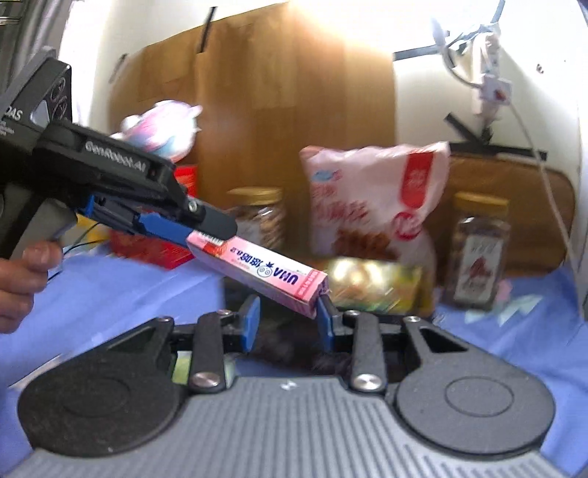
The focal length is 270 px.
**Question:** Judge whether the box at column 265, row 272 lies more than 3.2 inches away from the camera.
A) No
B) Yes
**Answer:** B)

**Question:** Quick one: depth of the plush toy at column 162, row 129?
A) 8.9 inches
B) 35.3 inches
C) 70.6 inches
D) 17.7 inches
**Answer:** D)

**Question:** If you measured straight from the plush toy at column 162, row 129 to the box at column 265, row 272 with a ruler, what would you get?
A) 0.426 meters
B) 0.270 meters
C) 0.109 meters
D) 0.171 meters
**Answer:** A)

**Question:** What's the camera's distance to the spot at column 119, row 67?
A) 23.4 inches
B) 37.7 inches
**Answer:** A)

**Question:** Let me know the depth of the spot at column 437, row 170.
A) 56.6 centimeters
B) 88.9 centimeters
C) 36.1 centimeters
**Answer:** C)

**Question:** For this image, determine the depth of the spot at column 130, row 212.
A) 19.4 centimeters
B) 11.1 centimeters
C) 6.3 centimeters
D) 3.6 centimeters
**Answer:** A)

